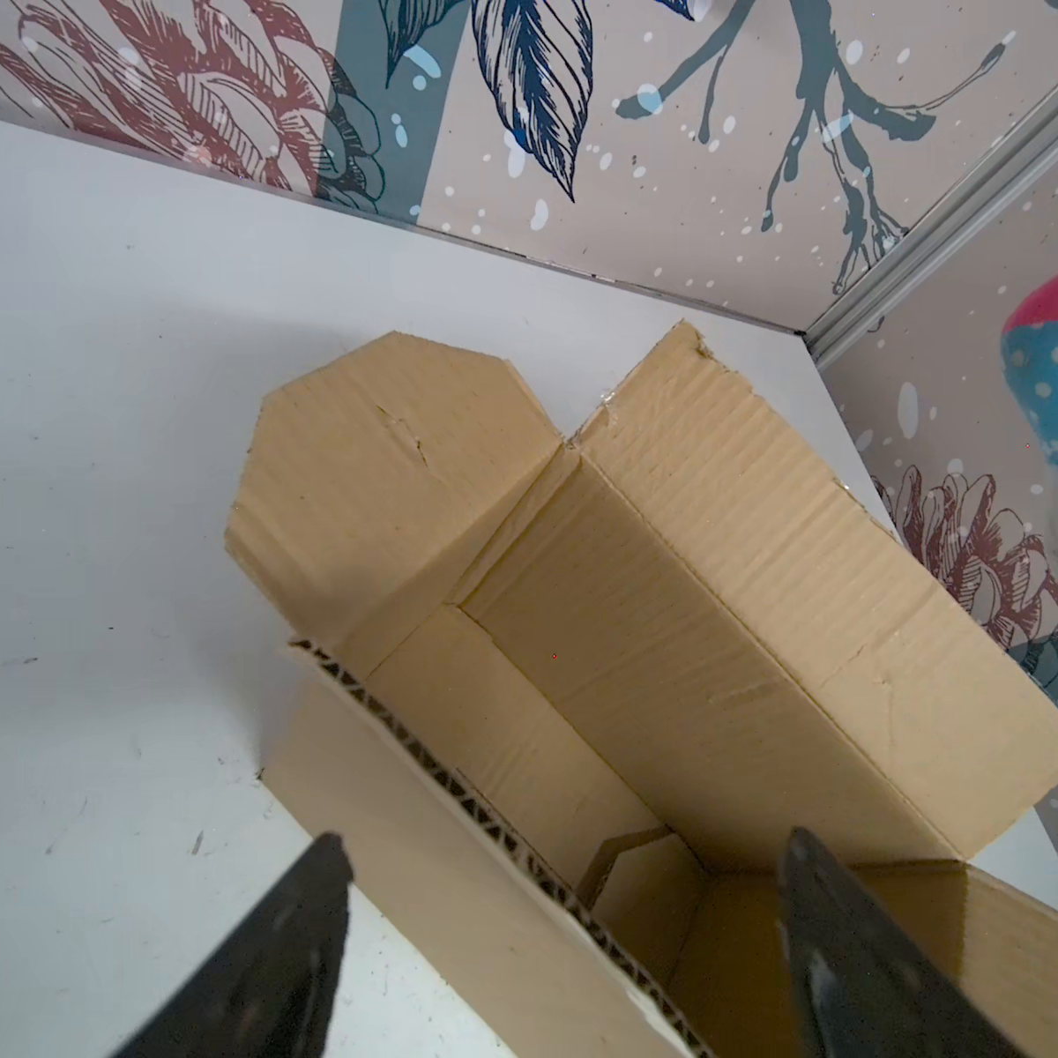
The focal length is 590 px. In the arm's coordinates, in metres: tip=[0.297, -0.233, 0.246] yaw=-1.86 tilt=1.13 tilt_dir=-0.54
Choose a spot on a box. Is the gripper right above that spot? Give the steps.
Box: at (644, 663)
Spot straight below the gripper: (520, 868)
Offset right in the picture ≈ 0.120 m
Offset up in the picture ≈ 0.098 m
Picture right, in the arm's axes = (cos(yaw), sin(yaw)) = (cos(-1.86), sin(-1.86)) = (-0.285, -0.958)
Picture up, in the arm's axes = (-sin(yaw), cos(yaw)) = (0.958, -0.285)
Move = offset right × picture right + offset up × picture up = 0.120 × (-0.285, -0.958) + 0.098 × (0.958, -0.285) = (0.060, -0.143) m
New position = tip + move = (0.297, -0.233) + (0.060, -0.143) = (0.357, -0.376) m
Distance to move = √(0.060² + (-0.143)²) = 0.155 m
Lined up (within 0.02 m)? 0.155 ≥ 0.02, so no
